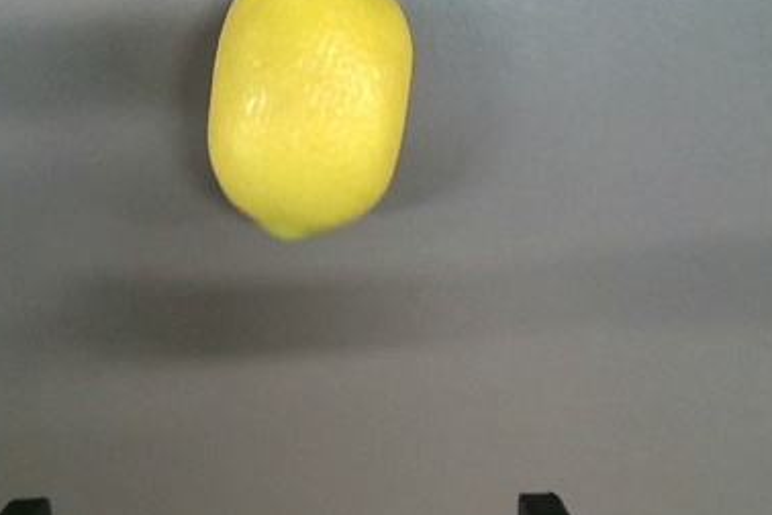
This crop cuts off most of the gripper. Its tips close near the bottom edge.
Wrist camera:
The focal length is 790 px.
Input: Find the offset of the lemon from the fingertip point, expressed in the gripper frame.
Output: Right by 0.4 centimeters, up by 8.7 centimeters and forward by 5.8 centimeters
